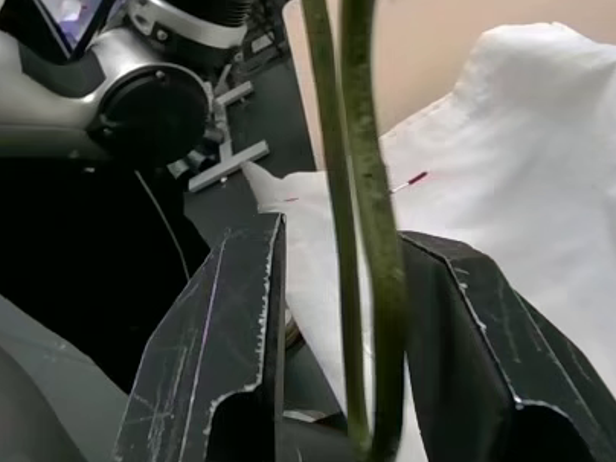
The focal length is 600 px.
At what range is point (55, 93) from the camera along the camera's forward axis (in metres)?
0.296

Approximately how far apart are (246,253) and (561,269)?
23.9 cm

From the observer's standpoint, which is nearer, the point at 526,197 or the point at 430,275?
the point at 430,275

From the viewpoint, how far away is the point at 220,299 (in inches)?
2.70

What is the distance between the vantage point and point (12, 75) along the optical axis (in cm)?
28.6

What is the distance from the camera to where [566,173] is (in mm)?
305

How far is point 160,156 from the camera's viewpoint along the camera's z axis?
0.327m

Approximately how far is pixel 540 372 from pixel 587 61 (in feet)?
0.938

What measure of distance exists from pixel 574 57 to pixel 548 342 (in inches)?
11.34

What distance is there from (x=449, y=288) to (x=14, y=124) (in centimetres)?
27.7

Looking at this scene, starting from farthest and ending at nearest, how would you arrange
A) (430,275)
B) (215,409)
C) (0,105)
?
(0,105) → (430,275) → (215,409)

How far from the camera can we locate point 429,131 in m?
0.385

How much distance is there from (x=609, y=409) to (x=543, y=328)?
1.0 cm

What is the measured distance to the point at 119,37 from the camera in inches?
12.27

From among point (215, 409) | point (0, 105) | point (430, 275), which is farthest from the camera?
point (0, 105)

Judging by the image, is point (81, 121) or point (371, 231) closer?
point (371, 231)

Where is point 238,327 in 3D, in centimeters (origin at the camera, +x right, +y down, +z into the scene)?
(-0.8, 1.0, 6.6)

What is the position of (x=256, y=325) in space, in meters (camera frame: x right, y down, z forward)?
(-0.006, 0.010, 0.066)

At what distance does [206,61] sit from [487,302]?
0.892ft

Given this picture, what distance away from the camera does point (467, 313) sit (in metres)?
0.070

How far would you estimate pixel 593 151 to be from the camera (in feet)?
0.968

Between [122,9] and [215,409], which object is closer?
[215,409]

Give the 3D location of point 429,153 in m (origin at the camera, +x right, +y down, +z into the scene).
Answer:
(0.074, -0.048, 0.371)
